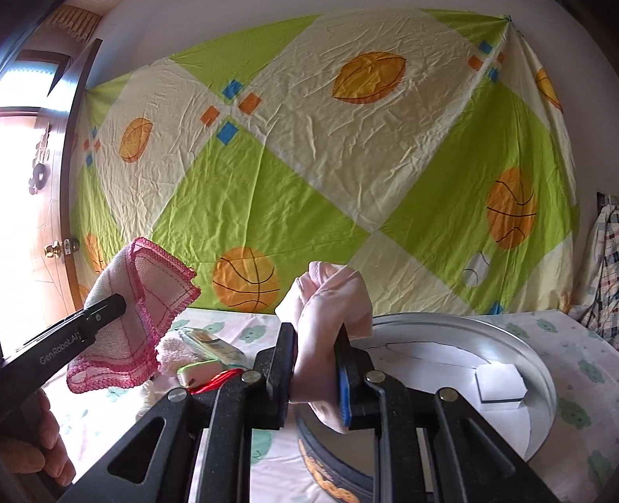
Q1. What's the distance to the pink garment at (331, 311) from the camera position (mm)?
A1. 110 millimetres, roughly.

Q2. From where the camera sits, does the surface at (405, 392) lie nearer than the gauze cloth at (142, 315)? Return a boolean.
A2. true

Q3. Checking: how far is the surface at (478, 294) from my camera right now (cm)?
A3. Approximately 39.3 centimetres.

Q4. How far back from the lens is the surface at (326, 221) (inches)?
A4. It's about 16.4 inches away.

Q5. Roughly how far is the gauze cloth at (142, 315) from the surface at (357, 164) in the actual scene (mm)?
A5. 372 millimetres

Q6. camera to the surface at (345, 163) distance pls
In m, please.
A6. 0.389 metres from the camera.

